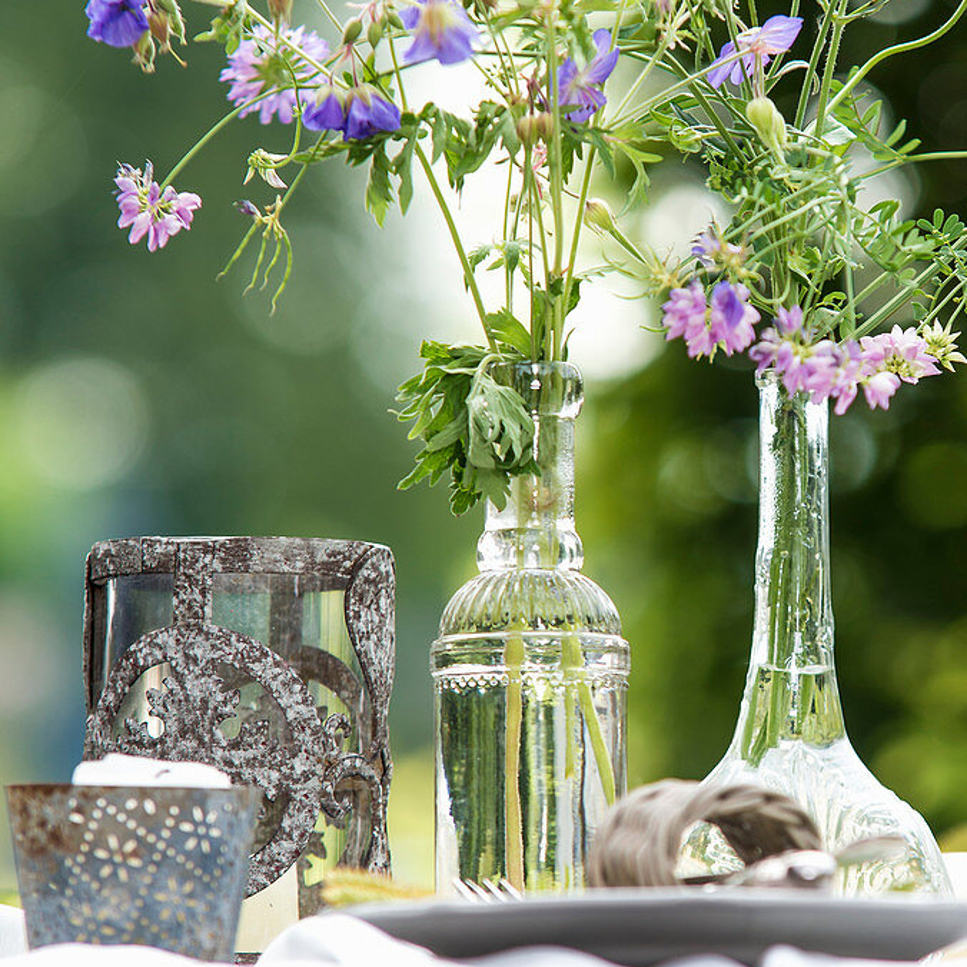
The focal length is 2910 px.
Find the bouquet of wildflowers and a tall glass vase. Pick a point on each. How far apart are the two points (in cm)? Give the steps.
Bouquet of wildflowers: pixel (827, 15), depth ≈ 107.5 cm
Tall glass vase: pixel (803, 675), depth ≈ 105.7 cm
Gap in the image plane ≈ 24.2 cm
Depth gap = 107.5 - 105.7 = 1.8 cm
Straight-line distance = sqrt(gap in the image plane^2 + depth gap^2) = sqrt(24.2^2 + 1.8^2) = 24.3 cm
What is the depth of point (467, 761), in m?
1.039
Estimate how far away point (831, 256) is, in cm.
106.7
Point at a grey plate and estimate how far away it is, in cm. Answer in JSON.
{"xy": [694, 926], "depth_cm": 81.3}
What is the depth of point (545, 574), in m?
1.053
